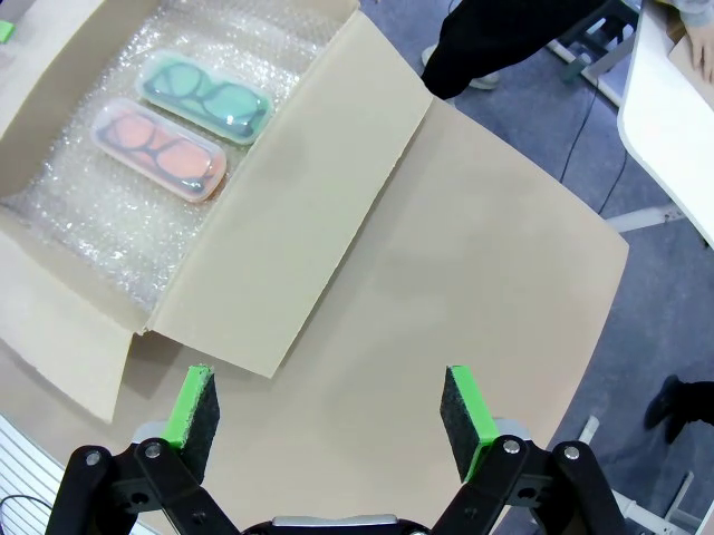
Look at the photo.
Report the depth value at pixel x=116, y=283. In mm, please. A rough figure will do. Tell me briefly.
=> Depth: 357 mm.
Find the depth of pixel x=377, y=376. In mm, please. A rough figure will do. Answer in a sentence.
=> It's roughly 404 mm from the lens.
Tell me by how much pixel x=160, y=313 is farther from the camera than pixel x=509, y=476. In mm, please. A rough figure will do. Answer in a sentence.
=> The gap is 204 mm.
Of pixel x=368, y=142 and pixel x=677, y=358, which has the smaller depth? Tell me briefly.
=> Pixel x=368, y=142, I think.
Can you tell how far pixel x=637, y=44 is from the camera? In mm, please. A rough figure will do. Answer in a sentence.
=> That's 531 mm.
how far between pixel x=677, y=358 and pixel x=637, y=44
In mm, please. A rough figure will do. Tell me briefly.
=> Roughly 1641 mm.
